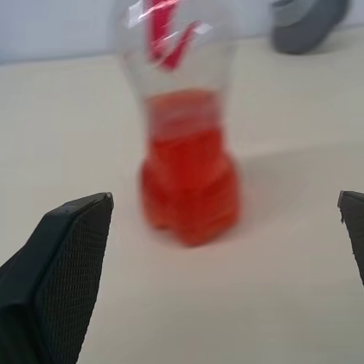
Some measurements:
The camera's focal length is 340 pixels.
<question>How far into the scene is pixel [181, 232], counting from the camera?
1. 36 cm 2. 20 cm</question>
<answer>2.</answer>
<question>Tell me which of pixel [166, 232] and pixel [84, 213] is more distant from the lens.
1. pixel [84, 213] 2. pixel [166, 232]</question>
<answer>2.</answer>
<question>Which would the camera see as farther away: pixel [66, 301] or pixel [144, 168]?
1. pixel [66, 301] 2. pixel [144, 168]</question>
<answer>2.</answer>
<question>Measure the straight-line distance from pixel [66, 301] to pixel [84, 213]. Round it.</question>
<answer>2 cm.</answer>
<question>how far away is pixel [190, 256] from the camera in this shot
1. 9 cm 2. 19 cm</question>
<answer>2.</answer>
